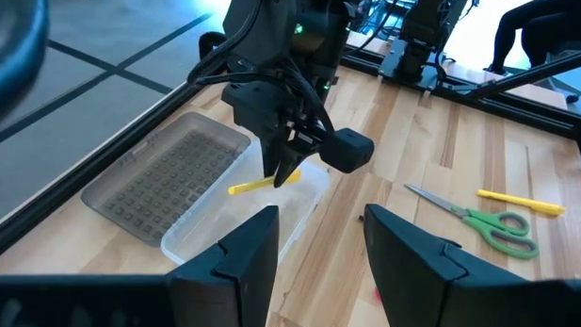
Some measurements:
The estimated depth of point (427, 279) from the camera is 6.5 centimetres.
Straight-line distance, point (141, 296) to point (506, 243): 52.7 centimetres.
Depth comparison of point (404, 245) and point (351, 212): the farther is point (351, 212).
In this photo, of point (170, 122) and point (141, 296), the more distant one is point (170, 122).
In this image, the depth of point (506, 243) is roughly 43.3 centimetres.
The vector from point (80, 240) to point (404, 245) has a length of 43.1 centimetres.
